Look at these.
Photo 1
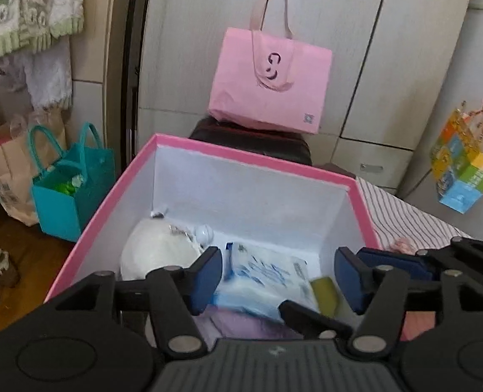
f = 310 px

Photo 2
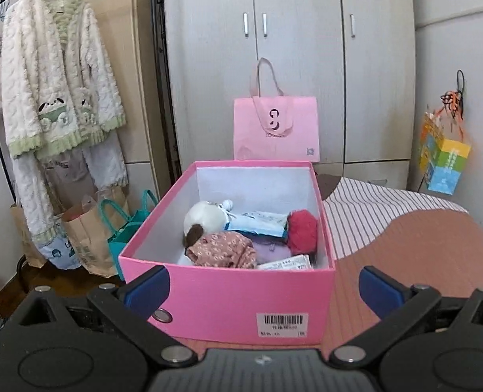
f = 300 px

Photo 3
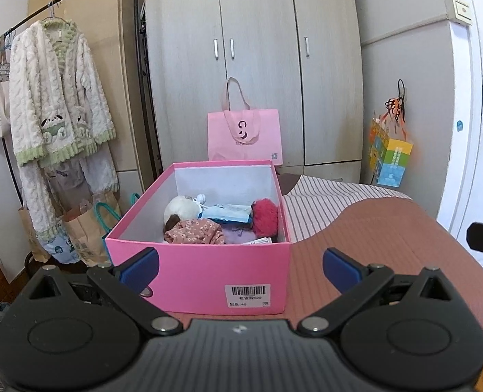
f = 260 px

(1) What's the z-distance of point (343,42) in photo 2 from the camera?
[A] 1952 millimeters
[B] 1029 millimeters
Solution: [B] 1029 millimeters
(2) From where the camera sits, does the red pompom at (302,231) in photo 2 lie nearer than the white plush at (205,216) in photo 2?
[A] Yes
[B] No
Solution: [A] Yes
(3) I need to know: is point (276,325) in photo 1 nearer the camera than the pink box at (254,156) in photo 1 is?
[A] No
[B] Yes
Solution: [B] Yes
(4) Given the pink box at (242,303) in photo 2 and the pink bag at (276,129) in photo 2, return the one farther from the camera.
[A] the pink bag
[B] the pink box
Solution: [A] the pink bag
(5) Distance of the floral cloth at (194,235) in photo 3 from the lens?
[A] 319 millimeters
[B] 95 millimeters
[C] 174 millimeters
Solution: [A] 319 millimeters
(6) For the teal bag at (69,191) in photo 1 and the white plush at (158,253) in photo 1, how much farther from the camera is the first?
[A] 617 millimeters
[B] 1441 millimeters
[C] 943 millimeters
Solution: [A] 617 millimeters
